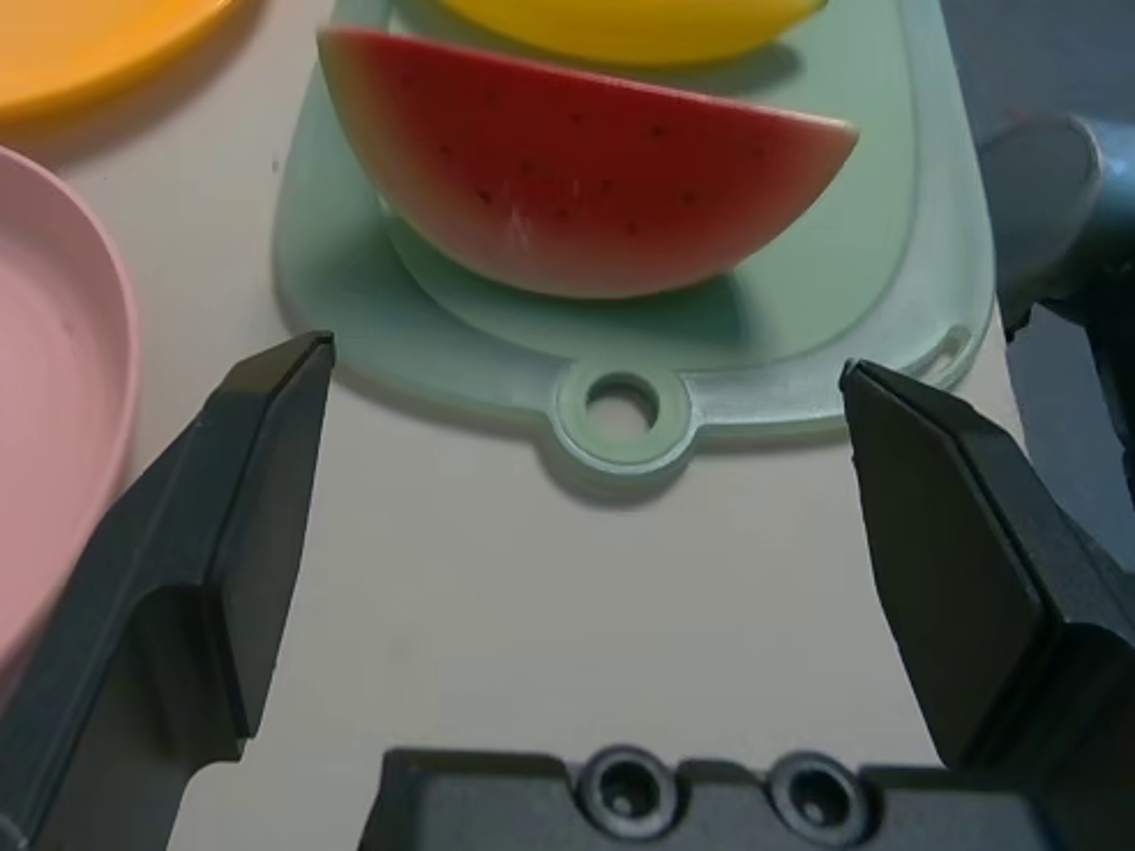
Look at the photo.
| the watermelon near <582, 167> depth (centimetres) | 20.5 |
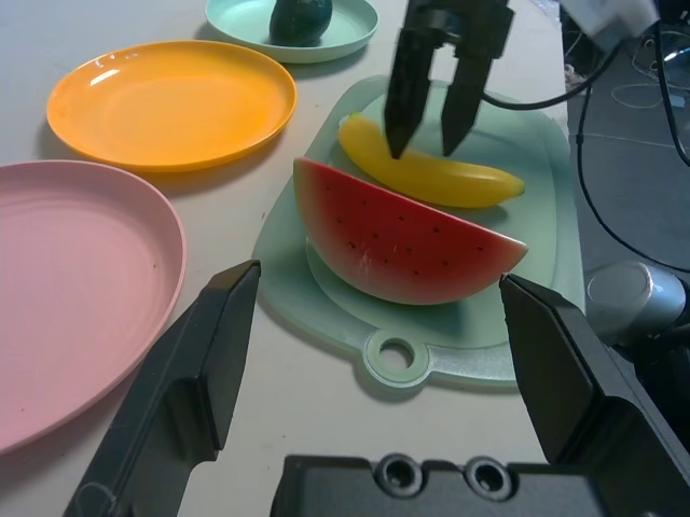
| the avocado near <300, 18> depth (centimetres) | 41.7 |
